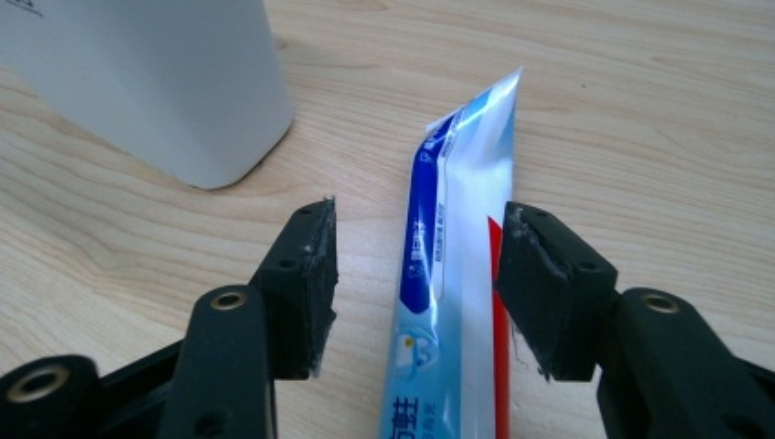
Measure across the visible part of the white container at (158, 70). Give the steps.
True size ≈ 12.7 cm
Edges: (39, 94), (287, 94)
Size in pixels = 287 − 39 = 248 px
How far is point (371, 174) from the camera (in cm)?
19.7
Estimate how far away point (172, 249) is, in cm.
17.9
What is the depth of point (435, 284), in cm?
12.4
